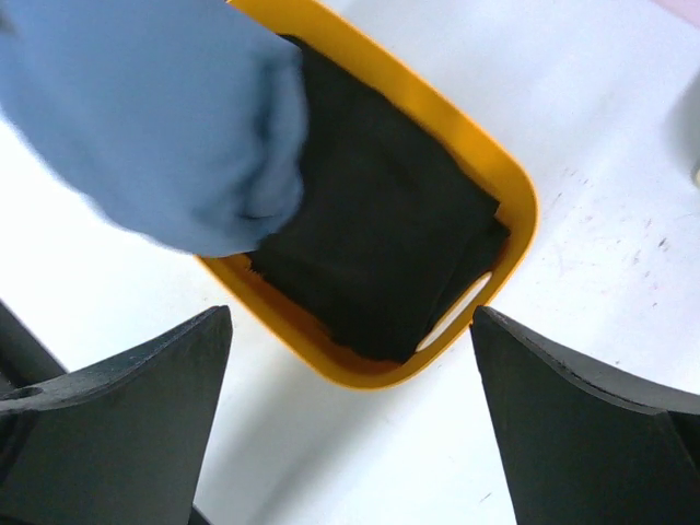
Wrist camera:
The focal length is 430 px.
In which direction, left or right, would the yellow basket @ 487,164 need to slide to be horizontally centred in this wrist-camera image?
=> left
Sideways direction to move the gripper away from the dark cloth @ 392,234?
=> left
